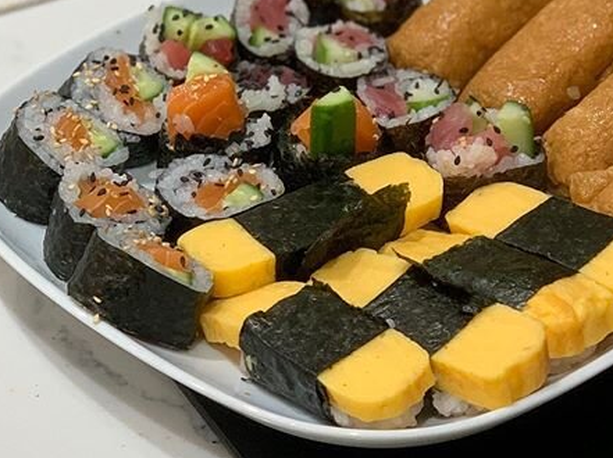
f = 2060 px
What depth does the camera see the white oval plate at <211, 360> at?
About 24.6 in.
depth from camera for the sushi platter at <378, 183>
25.9 in.
How far do you reckon the sushi platter at <378, 183> is from the nori seaweed wrapper at <324, 224>?
About 1.1 in.
Report the depth value at the nori seaweed wrapper at <324, 224>.
25.1 in from the camera.
What is the direct line distance between the white oval plate at <211, 360> and the spot at pixel <136, 390>?
About 1.5 in, straight-line.
Work out how far the spot at pixel <136, 390> is from the camera's viewpoint.
Maybe 25.6 in.
quick q: the spot at pixel <370, 122> under 20 in from the cam? Write 1 for yes and 0 for no.
0
Checking: how far is the spot at pixel <138, 113> from my camera right now?
27.6 in.
